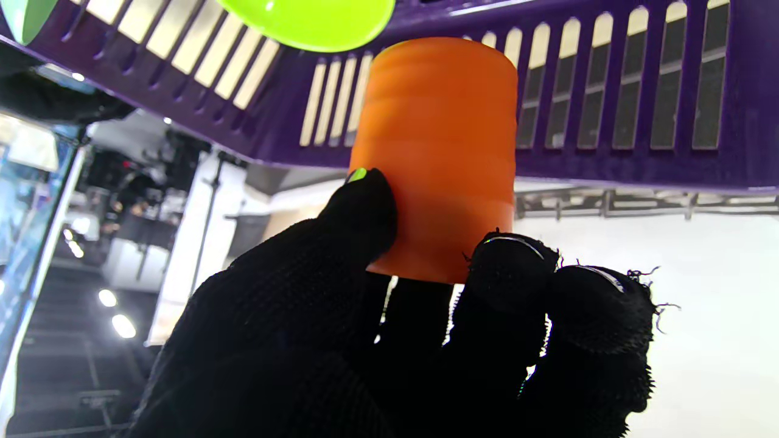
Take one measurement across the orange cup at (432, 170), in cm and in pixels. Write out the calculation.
Actual size ~ 9.0 cm
Edge pixels: (429, 281), (436, 38)
Apparent size = sqrt((436 - 429)**2 + (281 - 38)**2) = 243 px
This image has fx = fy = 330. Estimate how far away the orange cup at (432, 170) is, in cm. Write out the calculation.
Distance = focal length * actual size / apparent size = 330 * 9.0 / 243 = 12.2 cm
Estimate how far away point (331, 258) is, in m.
0.08
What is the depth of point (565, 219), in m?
0.43
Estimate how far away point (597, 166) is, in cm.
22.2
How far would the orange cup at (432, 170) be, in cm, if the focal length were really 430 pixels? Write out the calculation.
Distance = focal length * actual size / apparent size = 430 * 9.0 / 243 = 15.9 cm
